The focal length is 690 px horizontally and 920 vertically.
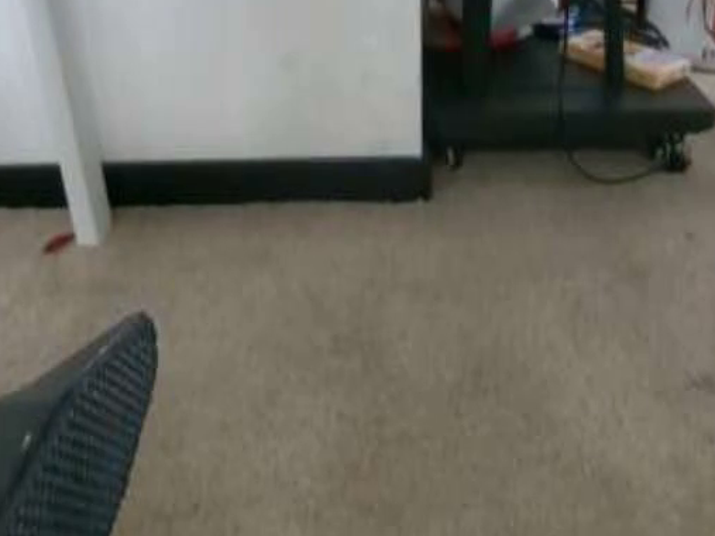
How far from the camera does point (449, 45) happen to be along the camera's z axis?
3.634 feet

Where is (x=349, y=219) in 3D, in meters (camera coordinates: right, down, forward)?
(-0.010, -0.046, 0.894)

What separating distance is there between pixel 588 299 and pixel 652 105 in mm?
317

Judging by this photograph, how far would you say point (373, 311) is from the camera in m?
0.746

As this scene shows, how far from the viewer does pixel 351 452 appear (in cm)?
59.5

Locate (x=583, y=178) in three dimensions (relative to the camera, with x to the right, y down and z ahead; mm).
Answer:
(320, -94, 962)

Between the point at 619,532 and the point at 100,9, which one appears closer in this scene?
the point at 619,532

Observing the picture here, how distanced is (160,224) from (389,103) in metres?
0.320

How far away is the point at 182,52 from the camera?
0.864m

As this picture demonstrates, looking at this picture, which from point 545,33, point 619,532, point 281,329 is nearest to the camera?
point 619,532

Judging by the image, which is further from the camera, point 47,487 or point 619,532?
point 619,532

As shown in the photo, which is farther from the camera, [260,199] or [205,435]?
[260,199]

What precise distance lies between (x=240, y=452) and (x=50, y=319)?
0.292 m

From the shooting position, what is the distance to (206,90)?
882mm

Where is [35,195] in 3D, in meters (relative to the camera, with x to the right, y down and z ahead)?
(-0.436, -0.074, 0.941)

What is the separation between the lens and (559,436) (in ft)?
1.951

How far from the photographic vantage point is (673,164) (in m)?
0.968

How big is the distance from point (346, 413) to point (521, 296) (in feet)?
0.785

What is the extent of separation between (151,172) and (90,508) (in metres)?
0.864

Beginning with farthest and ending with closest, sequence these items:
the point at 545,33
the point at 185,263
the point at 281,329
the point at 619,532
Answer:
the point at 545,33
the point at 185,263
the point at 281,329
the point at 619,532

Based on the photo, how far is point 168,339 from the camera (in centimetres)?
72.8

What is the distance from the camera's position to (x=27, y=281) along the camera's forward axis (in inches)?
32.17

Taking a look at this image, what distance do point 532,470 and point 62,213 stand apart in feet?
2.228
